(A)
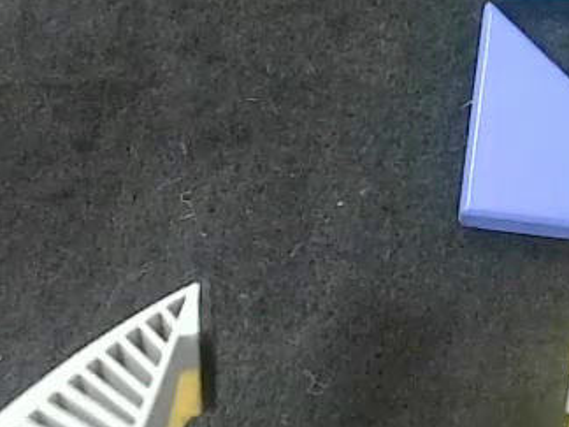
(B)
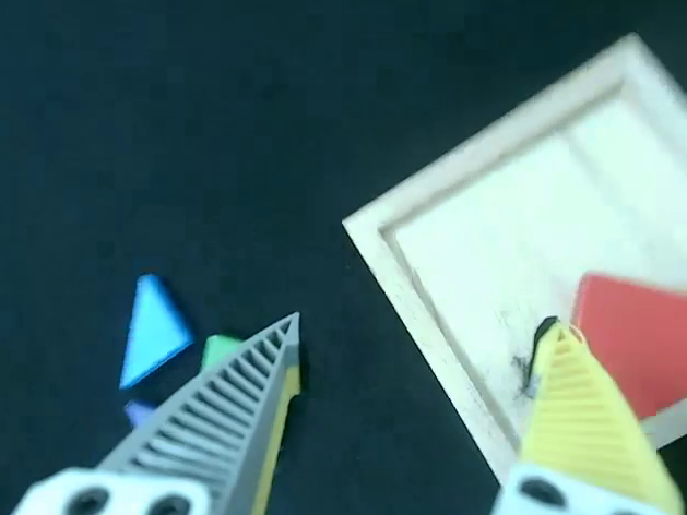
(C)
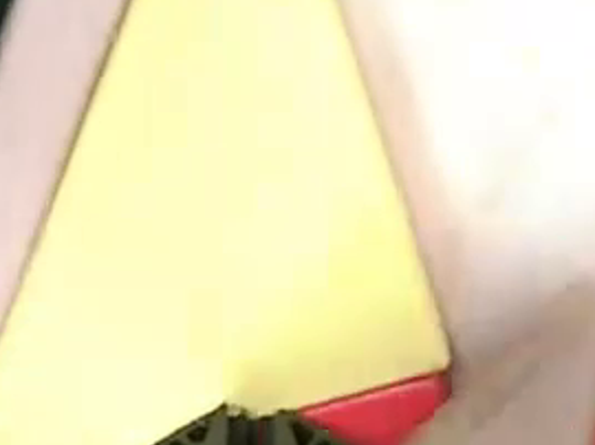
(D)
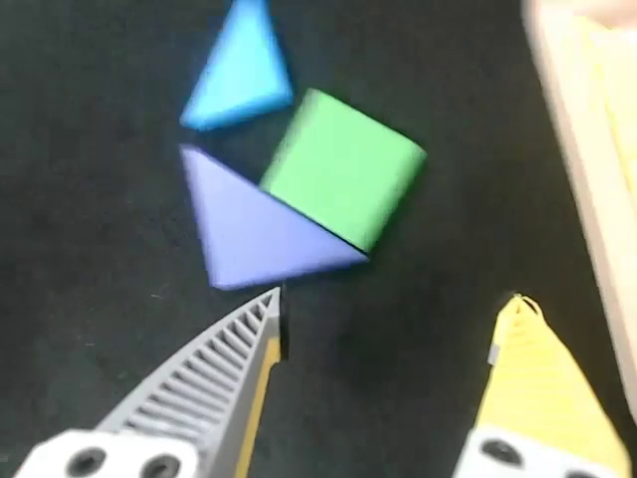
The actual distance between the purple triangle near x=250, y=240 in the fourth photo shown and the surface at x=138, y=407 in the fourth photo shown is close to 6 centimeters.
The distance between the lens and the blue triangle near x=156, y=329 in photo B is 20 centimeters.
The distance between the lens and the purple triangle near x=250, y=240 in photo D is 14 centimeters.
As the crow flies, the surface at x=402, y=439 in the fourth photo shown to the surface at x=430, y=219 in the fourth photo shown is 7 centimeters.
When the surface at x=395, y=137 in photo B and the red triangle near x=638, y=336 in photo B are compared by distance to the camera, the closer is the red triangle near x=638, y=336 in photo B.
